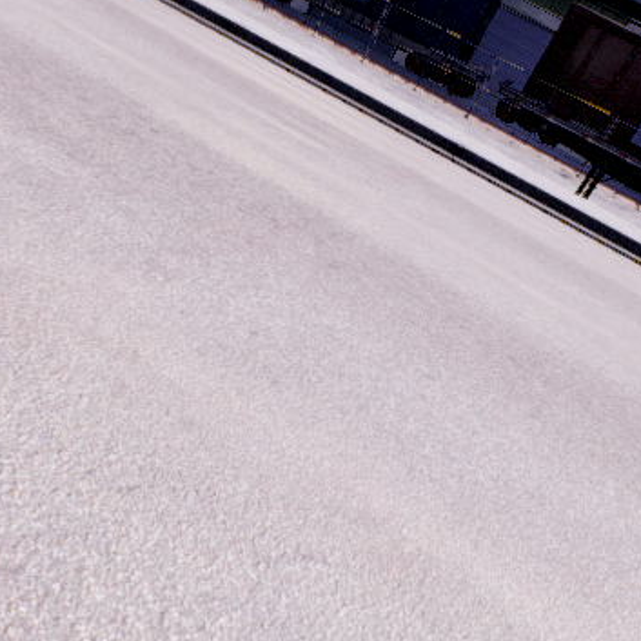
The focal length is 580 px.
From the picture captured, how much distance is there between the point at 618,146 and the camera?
868 inches

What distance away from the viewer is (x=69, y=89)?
4353mm

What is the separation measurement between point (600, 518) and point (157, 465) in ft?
6.49

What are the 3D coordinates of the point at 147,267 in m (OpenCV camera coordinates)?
(-0.80, -0.25, 2.70)

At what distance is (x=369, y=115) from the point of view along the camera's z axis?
413 inches

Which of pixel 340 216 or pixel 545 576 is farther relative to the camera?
pixel 340 216

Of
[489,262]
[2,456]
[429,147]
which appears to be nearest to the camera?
[2,456]

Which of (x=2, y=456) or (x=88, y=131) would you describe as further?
(x=88, y=131)

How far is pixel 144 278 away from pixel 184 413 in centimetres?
85

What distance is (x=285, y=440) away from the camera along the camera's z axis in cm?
212

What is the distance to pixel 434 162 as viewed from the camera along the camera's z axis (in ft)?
30.6

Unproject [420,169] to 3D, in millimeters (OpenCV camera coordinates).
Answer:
(1412, -2136, 8142)

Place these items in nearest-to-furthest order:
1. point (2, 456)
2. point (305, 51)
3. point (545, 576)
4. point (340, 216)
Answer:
point (2, 456) < point (545, 576) < point (340, 216) < point (305, 51)

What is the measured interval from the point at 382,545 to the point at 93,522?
894 millimetres

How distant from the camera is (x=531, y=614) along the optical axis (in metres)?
1.93

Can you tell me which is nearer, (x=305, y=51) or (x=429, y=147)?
(x=429, y=147)

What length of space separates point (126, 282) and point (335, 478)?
1.24m

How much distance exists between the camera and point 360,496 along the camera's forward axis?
80.4 inches

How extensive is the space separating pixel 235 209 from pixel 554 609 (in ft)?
9.26

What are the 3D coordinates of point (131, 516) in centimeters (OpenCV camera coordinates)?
(-51, 53, 159)

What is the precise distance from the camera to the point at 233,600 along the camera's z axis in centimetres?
152

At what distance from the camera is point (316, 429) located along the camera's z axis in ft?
7.37

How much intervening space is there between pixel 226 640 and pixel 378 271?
2868 millimetres
